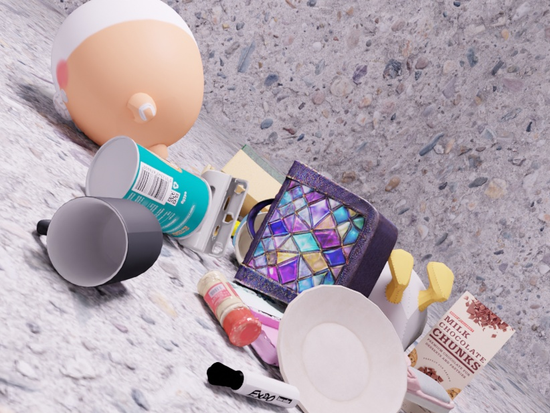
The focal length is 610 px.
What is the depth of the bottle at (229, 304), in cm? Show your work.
Edges: (205, 273), (252, 342)
Actual size ~ 10.2 cm
Size in the image = sqrt((252 - 205)**2 + (342 - 273)**2) = 83 px
Distance from the camera = focal length * actual size / size in the image = 610 * 10.2 / 83 = 75.0 cm
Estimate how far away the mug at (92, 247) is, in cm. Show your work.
Edges: (39, 234), (163, 234)
Actual size ~ 12.4 cm
Size in the image = 163 - 39 = 124 px
Distance from the camera = focal length * actual size / size in the image = 610 * 12.4 / 124 = 61.0 cm
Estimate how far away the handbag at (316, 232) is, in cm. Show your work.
Edges: (249, 211), (376, 283)
Actual size ~ 22.1 cm
Size in the image = sqrt((376 - 249)**2 + (283 - 211)**2) = 146 px
Distance from the camera = focal length * actual size / size in the image = 610 * 22.1 / 146 = 92.3 cm
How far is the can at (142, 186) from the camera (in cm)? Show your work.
Edges: (92, 158), (204, 214)
Actual size ~ 17.3 cm
Size in the image = sqrt((204 - 92)**2 + (214 - 158)**2) = 125 px
Distance from the camera = focal length * actual size / size in the image = 610 * 17.3 / 125 = 84.4 cm
